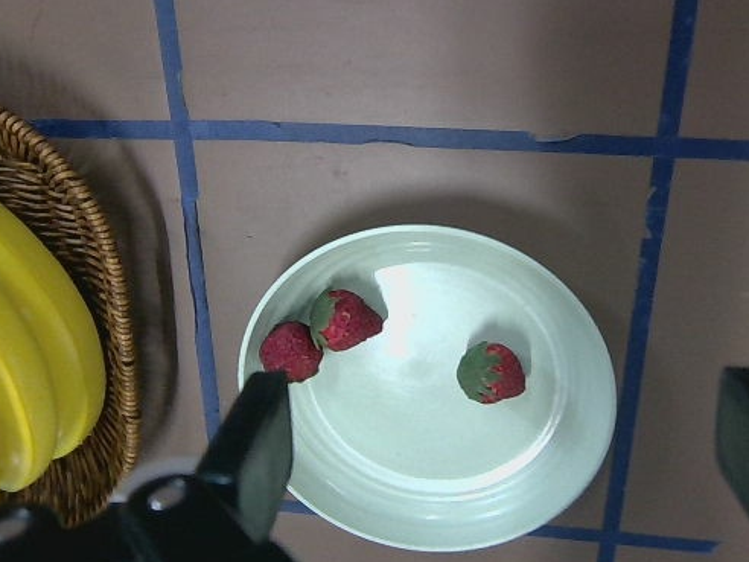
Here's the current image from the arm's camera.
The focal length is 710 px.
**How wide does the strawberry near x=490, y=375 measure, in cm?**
3.1 centimeters.

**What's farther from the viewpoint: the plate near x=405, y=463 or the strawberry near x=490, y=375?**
The plate.

